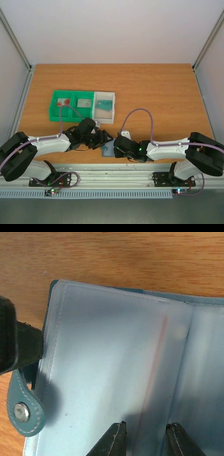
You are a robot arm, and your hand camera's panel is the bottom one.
- Tell me the distance from the camera to the card holder near column 91, row 354. No need to be exact.
- 0.10m or so.
- What's the left-right and up-down distance between where the gripper is pointing and the card holder near column 91, row 354? No need to be exact.
- About 0.03m left and 0.03m up.
